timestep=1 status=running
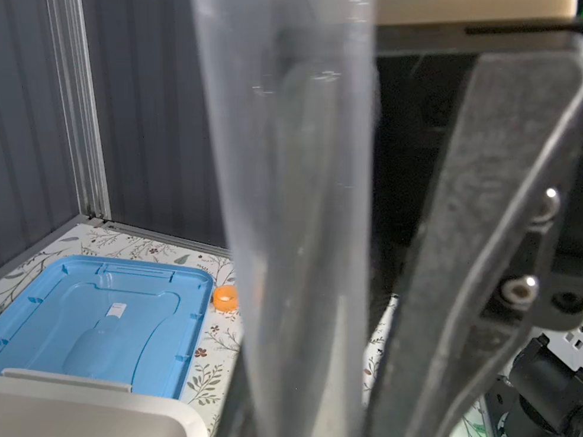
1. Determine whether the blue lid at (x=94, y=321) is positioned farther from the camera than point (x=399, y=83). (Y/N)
Y
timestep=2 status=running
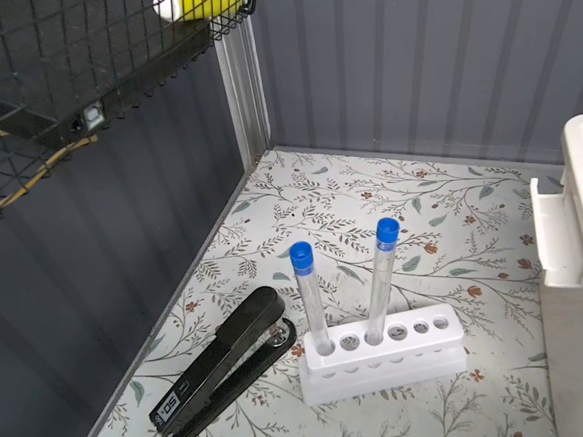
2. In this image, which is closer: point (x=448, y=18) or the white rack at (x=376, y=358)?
the white rack at (x=376, y=358)
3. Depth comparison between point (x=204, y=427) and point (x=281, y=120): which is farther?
point (x=281, y=120)
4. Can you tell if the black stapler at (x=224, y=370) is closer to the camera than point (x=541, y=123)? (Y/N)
Y
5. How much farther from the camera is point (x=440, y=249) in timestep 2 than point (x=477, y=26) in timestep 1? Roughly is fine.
0.39m
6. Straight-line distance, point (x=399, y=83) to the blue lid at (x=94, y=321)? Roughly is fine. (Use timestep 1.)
0.57m
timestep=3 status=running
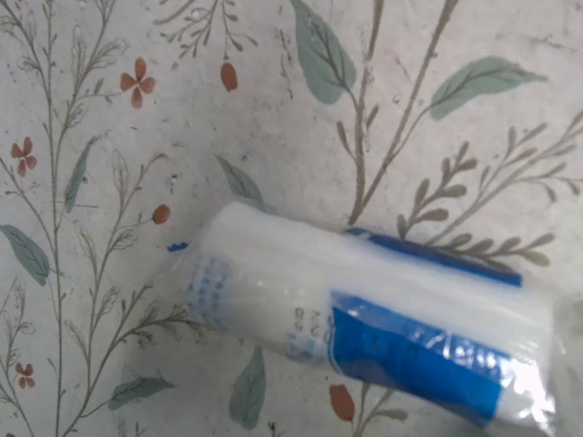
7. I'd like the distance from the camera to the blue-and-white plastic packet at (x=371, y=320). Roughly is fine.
0.08m
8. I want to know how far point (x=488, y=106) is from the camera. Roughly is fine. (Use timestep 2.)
0.57m
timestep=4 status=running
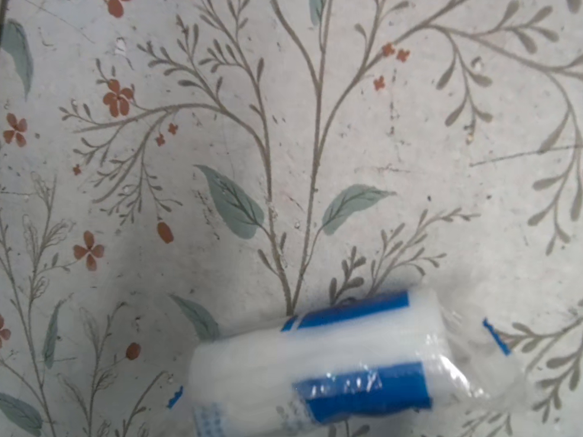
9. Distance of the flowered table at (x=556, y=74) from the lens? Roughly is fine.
0.12m
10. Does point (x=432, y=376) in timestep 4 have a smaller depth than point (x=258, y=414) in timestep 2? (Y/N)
Y
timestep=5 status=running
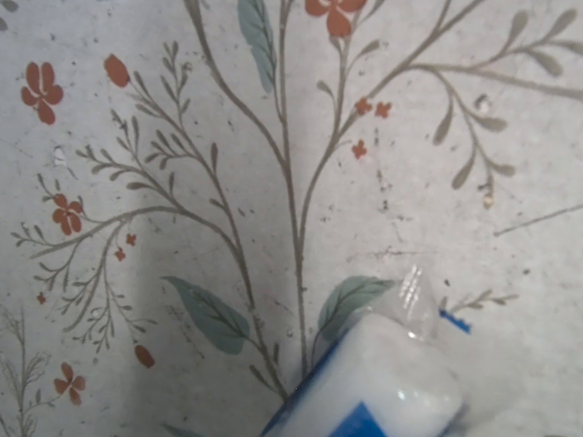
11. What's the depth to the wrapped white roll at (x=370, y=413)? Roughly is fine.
0.08m
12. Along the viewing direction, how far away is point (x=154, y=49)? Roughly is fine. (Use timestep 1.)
0.69m
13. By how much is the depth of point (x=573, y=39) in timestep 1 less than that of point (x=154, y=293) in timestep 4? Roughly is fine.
0.09m
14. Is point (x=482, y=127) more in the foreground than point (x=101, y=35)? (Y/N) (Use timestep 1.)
Y
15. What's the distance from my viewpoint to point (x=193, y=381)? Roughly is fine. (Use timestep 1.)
0.49m
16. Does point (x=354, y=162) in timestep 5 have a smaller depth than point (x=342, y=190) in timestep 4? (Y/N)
Y
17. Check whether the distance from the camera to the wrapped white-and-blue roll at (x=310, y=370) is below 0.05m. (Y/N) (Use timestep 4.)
N
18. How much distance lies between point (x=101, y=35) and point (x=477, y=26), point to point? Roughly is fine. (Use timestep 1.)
0.75m
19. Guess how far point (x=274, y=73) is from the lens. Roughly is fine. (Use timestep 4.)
0.14m
